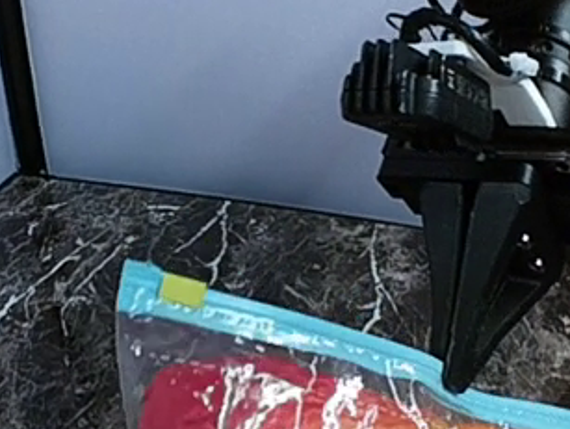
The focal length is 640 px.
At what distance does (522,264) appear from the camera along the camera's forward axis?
0.252 m

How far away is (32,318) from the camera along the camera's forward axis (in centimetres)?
55.7

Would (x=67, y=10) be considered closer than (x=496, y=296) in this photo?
No

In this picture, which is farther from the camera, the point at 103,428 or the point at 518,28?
the point at 103,428

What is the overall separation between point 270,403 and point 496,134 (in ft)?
0.456

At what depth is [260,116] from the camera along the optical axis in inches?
30.47

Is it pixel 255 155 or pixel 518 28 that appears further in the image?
pixel 255 155

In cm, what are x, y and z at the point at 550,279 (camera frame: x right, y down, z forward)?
(11.4, 2.6, 25.7)

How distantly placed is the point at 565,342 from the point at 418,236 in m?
0.205

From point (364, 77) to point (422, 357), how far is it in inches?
4.01

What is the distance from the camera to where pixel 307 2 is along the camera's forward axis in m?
0.688

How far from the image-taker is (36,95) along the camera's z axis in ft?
2.761

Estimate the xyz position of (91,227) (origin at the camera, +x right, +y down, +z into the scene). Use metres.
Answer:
(-0.216, 0.013, 0.692)

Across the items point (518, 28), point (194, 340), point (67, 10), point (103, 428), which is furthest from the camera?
point (67, 10)

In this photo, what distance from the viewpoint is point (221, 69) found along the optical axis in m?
0.755

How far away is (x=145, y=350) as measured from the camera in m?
0.188

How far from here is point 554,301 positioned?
1.970ft

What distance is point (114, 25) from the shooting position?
0.758 meters

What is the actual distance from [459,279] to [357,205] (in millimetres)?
562

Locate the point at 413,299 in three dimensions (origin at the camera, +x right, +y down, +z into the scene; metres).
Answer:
(0.123, 0.080, 0.598)

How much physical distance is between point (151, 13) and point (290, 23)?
0.565 ft

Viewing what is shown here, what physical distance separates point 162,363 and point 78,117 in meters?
0.720

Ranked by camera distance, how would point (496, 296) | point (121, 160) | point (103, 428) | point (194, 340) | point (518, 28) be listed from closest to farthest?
1. point (194, 340)
2. point (496, 296)
3. point (518, 28)
4. point (103, 428)
5. point (121, 160)
